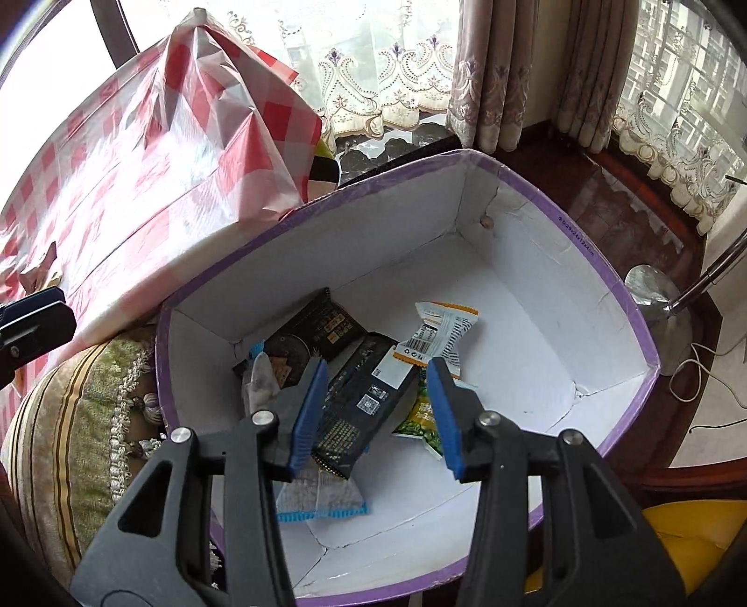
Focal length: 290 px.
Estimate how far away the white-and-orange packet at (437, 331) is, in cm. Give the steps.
Actual span ~ 5.3 cm
Opposite edges: (428, 361), (447, 304)
Span in pixels = sqrt((447 - 428)**2 + (361 - 304)**2) = 60 px
Distance = focal length * actual span / span in pixels = 290 * 5.3 / 60 = 25.6 cm
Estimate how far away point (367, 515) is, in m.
0.192
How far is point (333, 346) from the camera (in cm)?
25.8
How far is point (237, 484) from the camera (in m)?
0.050
